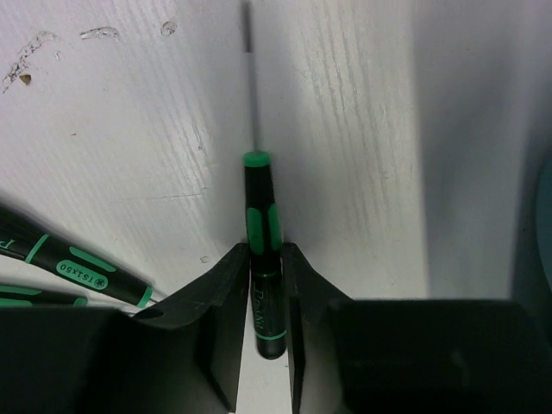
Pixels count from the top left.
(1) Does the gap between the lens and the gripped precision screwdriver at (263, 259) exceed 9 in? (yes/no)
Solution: no
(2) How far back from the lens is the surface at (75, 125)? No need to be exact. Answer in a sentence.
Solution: The depth is 5 in.
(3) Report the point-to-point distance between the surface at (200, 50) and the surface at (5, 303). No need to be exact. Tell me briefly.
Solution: 6 in
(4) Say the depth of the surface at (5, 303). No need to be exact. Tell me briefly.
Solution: 6 in from the camera.
